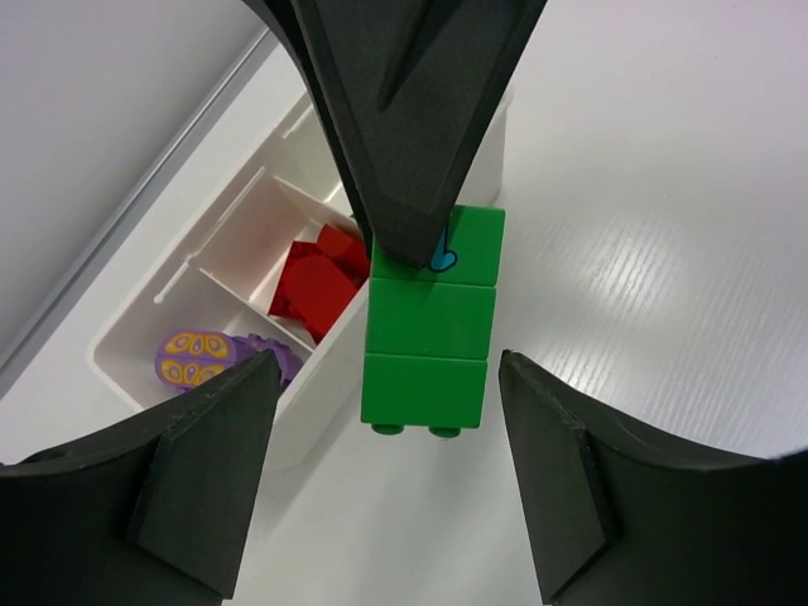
Input: If the lens is focused on the purple lego at (192, 356), should I tell the photographer to turn the focus nearer or farther to sharpen the small green plastic toy brick at (408, 390)?
Output: Nearer.
Input: If the purple lego at (192, 356) is dragged toward the small green plastic toy brick at (408, 390), which side of the purple lego at (192, 356) leads, left or right?
Output: Right.
Input: Turn the photo upside down with a half-turn. Is the purple lego at (192, 356) then to the left or right of the small green plastic toy brick at (408, 390)?
Output: Right.
